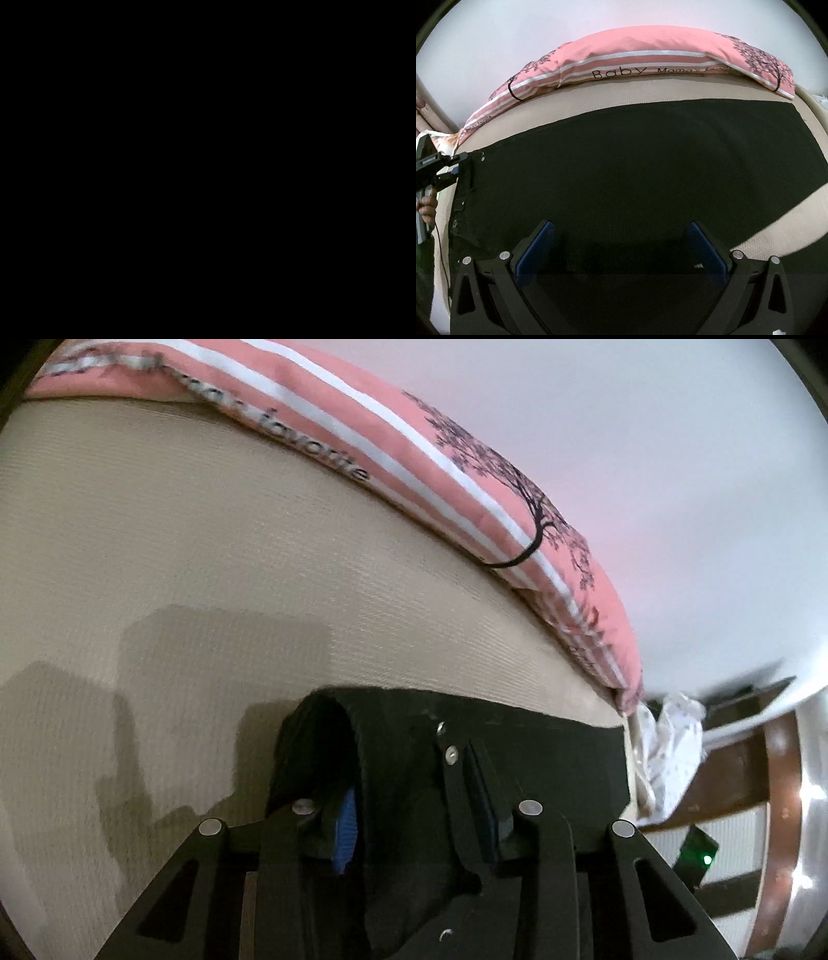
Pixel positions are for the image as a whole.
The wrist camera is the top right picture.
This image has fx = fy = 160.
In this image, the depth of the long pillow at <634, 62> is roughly 0.208 m.
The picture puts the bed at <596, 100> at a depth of 0.231 m.
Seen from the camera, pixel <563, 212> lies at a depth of 0.148 m.
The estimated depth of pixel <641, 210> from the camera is 0.139 m.
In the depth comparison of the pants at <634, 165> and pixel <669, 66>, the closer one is the pants at <634, 165>.
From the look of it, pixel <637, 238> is 0.129 m from the camera.
